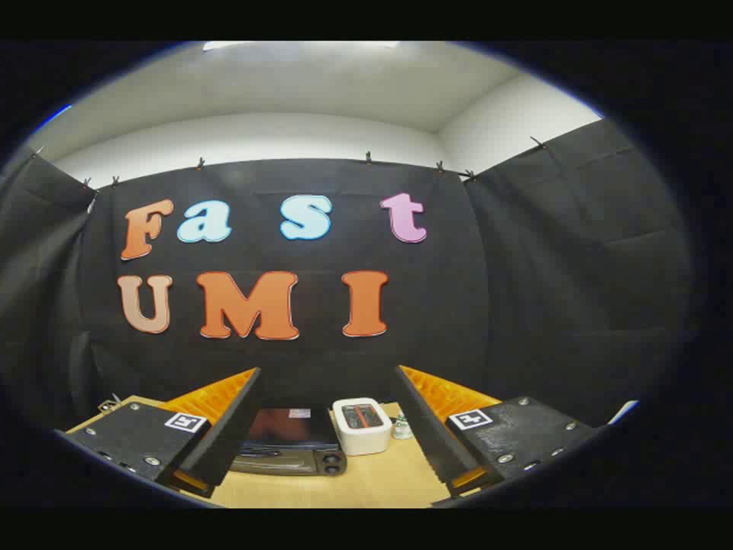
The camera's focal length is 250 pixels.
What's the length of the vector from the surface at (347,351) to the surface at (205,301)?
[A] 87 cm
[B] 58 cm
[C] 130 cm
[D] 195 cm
[B] 58 cm
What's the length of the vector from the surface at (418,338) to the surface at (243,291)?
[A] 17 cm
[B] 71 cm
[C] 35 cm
[B] 71 cm
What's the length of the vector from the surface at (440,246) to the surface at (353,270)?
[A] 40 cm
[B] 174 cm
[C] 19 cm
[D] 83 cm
[A] 40 cm
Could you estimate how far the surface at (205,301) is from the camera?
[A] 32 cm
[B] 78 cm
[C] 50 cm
[B] 78 cm
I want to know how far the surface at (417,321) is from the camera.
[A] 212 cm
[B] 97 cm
[B] 97 cm
